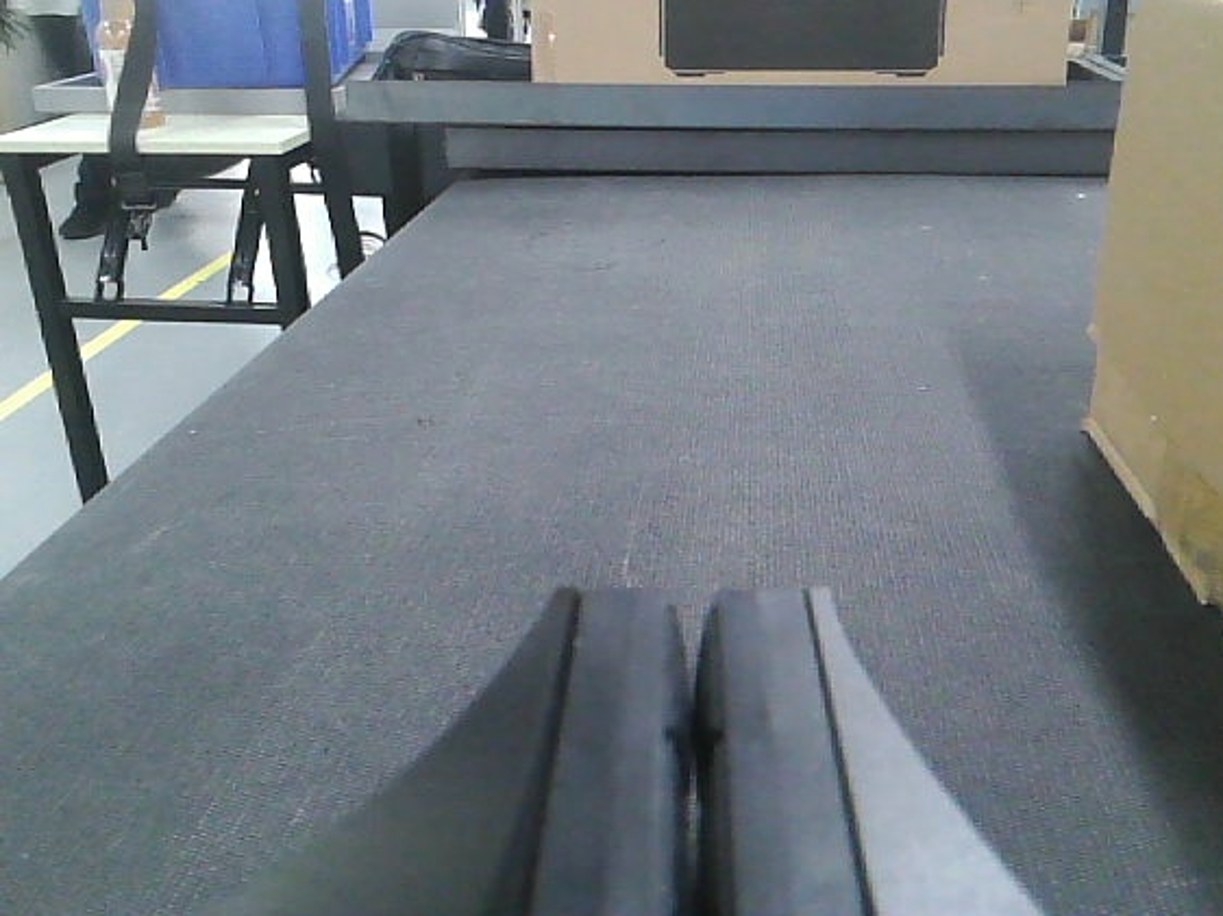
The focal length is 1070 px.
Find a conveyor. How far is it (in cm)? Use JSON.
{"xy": [653, 418], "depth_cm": 53.4}
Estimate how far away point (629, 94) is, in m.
1.01
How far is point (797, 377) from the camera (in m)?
0.58
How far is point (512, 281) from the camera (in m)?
0.75
